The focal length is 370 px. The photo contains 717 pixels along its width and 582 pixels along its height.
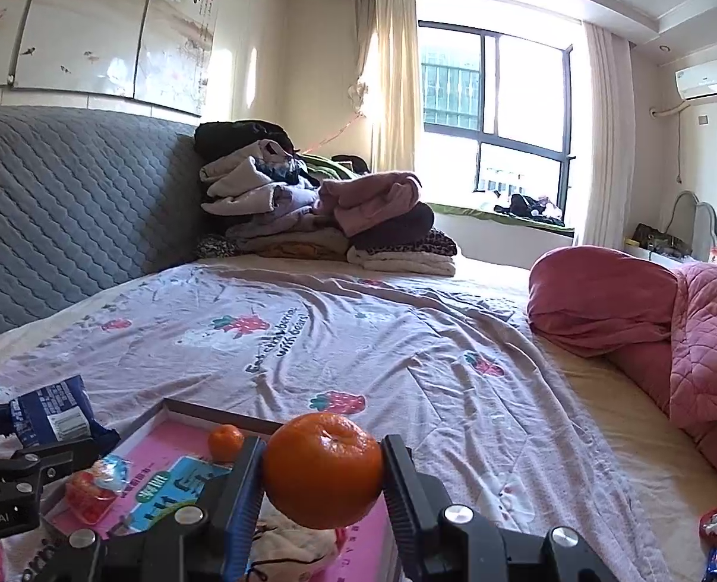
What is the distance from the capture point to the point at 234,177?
1.307 metres

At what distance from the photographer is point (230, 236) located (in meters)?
1.378

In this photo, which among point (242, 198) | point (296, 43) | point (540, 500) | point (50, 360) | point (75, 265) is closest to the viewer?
point (540, 500)

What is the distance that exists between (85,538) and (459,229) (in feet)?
9.630

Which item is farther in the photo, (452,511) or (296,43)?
(296,43)

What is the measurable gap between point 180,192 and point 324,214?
0.570 meters

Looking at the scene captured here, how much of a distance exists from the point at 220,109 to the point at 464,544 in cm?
234.1

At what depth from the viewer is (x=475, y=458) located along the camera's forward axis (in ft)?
1.202

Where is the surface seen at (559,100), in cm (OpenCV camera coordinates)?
(202.8, -200.2, 290.9)

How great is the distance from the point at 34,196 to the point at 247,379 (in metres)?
0.769

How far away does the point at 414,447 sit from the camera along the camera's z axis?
38.9 cm

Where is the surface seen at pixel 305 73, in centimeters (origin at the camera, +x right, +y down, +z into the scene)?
(-38.0, -181.5, 260.8)

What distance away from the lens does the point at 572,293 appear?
0.722 m

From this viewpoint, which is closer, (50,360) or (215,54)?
(50,360)

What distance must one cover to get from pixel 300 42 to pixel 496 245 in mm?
2322

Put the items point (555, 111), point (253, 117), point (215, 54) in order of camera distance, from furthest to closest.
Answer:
point (555, 111), point (253, 117), point (215, 54)

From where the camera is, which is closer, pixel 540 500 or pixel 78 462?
pixel 78 462

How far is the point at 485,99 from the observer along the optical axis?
3.074m

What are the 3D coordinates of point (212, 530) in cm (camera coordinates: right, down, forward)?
(-3.0, 4.9, 5.9)

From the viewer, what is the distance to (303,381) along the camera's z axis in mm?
507

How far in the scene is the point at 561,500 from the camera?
0.967ft

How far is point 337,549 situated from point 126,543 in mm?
212

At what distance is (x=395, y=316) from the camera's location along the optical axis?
2.496ft
